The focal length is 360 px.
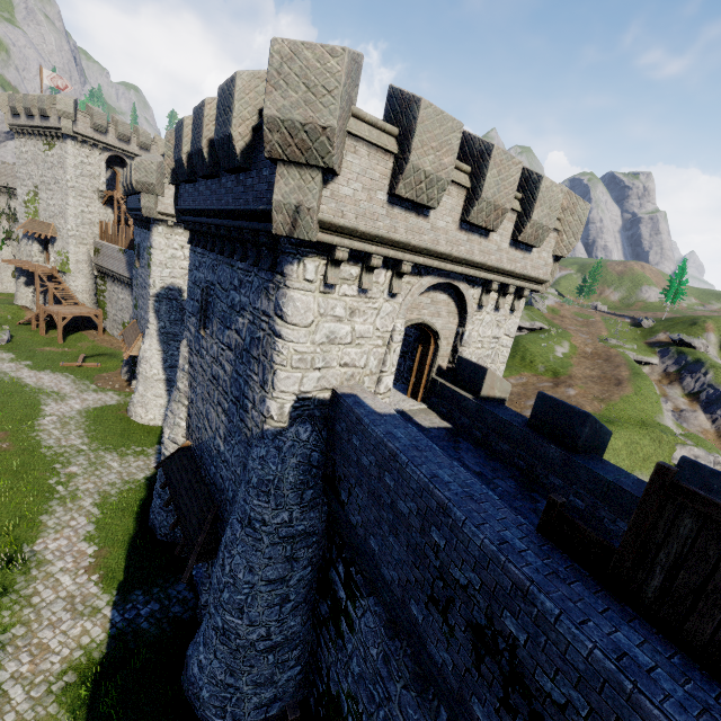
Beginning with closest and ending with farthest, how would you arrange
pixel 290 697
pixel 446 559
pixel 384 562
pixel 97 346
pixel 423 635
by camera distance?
pixel 446 559, pixel 423 635, pixel 384 562, pixel 290 697, pixel 97 346

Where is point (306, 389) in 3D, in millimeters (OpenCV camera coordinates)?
(-1335, 717, 8992)

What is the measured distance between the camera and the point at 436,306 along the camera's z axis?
37.2 feet

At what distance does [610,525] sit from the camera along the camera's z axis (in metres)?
7.13

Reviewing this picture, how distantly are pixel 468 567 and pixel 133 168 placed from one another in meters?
27.9

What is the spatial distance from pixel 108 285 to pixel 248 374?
4108 cm

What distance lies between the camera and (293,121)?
6.35 meters

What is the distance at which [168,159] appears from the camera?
45.6 ft

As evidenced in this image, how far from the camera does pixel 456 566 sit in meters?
5.26

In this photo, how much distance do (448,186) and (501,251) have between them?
3.14 meters

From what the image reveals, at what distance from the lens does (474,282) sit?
11508mm

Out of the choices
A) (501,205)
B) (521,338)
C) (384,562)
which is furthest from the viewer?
(521,338)

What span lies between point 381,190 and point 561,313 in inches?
2653

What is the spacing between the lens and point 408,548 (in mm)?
6285

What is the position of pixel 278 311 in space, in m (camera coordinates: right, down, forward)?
(-1.89, -1.14, 8.35)

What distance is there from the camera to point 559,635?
3889mm

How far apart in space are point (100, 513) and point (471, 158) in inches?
838

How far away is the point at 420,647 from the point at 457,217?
9271 mm

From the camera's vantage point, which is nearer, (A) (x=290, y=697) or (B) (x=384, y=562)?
(B) (x=384, y=562)

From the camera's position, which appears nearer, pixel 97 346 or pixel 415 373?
pixel 415 373

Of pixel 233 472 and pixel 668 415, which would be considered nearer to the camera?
pixel 233 472

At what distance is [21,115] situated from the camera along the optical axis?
38062 mm

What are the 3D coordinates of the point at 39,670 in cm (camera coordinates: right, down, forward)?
(-981, 950, 1103)
